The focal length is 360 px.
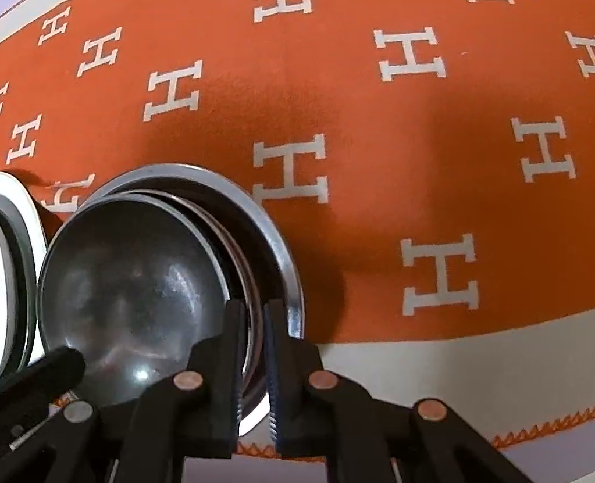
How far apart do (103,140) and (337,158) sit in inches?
7.06

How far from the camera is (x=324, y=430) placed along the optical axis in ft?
0.236

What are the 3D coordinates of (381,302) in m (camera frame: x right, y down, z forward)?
(0.047, 0.034, 0.194)

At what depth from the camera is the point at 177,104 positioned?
23.2 cm

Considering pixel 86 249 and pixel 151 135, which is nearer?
pixel 86 249

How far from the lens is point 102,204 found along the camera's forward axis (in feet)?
0.479

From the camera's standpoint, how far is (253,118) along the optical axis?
0.221 m

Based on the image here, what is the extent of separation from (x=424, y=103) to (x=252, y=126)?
11.4cm

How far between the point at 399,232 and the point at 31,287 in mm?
260

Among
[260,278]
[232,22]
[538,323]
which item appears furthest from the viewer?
[232,22]

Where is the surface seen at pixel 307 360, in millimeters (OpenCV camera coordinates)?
(3, 33, 95)

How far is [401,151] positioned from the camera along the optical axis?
8.00 inches

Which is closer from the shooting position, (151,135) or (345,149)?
(345,149)

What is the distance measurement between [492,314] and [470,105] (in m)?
0.130

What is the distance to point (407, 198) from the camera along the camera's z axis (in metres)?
0.200

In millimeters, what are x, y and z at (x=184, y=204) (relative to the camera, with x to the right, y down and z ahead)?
(-48, -16, 145)

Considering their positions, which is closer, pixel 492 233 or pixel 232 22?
pixel 492 233

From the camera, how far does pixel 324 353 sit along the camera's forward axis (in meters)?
0.196

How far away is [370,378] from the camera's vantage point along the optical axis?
0.190m

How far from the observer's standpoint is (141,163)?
23.0cm

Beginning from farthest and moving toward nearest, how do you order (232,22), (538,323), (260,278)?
(232,22) > (538,323) > (260,278)

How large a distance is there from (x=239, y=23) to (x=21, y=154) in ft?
0.781

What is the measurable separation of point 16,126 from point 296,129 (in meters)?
0.290
